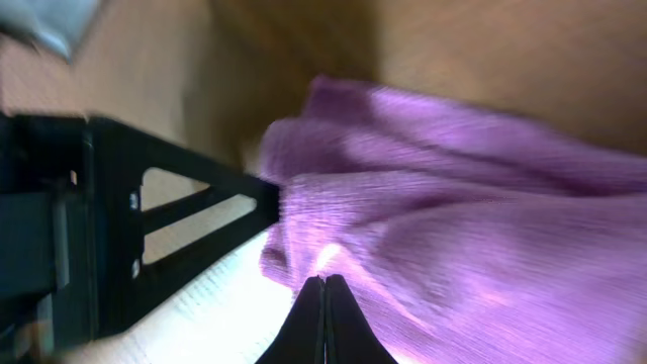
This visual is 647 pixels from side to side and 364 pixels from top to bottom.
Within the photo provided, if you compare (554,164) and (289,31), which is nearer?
(554,164)

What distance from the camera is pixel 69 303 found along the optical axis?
3.34 inches

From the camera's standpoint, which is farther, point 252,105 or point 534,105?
point 252,105

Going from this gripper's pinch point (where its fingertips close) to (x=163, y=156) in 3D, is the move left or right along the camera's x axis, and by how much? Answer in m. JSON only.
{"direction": "left", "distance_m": 0.049}

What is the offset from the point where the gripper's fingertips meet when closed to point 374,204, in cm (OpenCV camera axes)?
(2.6, -2.3, 6.4)

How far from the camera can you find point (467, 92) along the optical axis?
0.14 metres

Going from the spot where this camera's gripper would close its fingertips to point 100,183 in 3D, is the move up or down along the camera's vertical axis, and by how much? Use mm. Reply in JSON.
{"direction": "up", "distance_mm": 34}

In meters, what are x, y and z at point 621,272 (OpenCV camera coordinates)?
(0.120, 0.037, 0.130)

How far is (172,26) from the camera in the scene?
0.19 metres

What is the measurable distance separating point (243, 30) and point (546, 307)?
0.651 ft

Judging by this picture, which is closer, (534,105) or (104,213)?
(104,213)

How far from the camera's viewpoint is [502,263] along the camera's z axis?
14.0 centimetres

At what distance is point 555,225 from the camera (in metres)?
0.13

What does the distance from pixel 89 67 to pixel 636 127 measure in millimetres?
299

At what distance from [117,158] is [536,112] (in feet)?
0.51

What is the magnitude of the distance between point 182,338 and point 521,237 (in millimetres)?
236

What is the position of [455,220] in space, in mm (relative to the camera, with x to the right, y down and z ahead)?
(60, 18, 147)

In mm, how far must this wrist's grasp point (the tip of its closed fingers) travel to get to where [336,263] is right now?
75

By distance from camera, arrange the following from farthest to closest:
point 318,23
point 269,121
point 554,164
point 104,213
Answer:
point 269,121 → point 318,23 → point 554,164 → point 104,213

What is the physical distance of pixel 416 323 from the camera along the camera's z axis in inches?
6.27

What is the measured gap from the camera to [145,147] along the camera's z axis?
0.10 metres

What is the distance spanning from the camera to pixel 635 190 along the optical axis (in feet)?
0.43

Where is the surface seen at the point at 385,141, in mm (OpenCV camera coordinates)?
(31, -19, 159)

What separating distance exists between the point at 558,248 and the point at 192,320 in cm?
22.8

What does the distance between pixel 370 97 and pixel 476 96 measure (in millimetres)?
47

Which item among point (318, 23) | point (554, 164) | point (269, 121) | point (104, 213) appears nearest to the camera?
point (104, 213)

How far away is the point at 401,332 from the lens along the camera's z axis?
0.533ft
